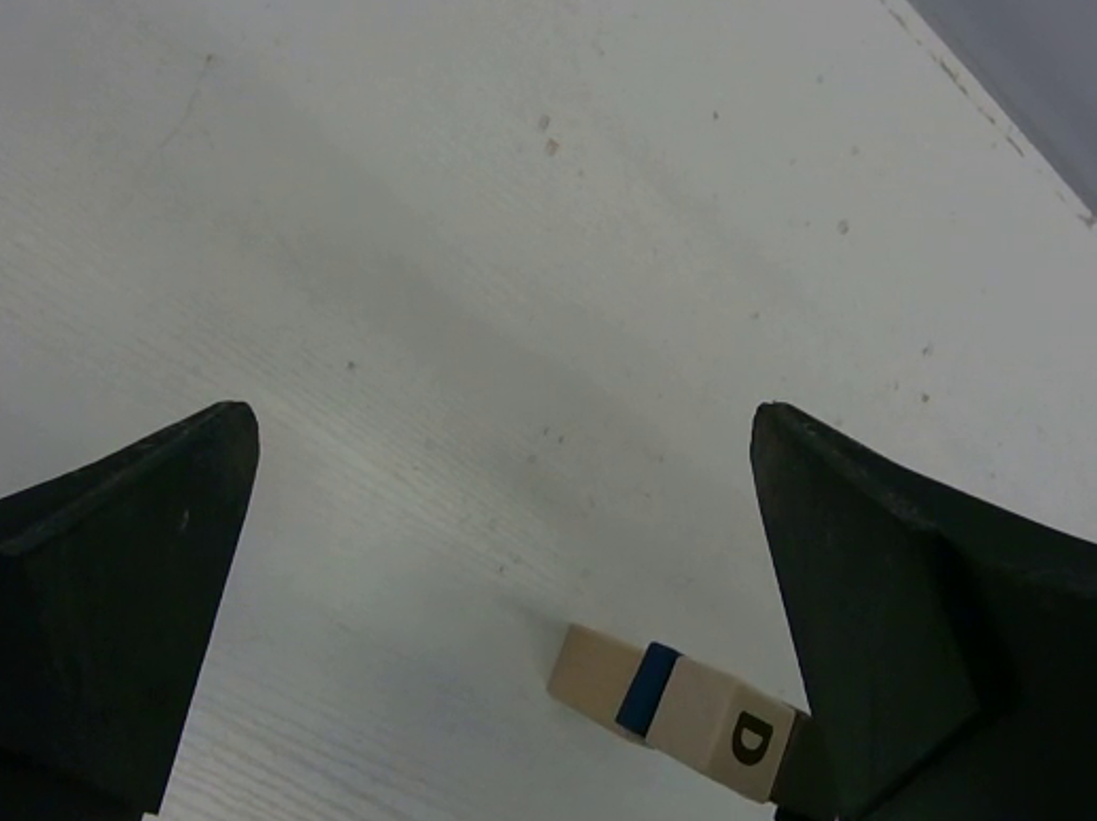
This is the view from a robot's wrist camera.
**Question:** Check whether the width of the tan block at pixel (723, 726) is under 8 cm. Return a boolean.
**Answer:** true

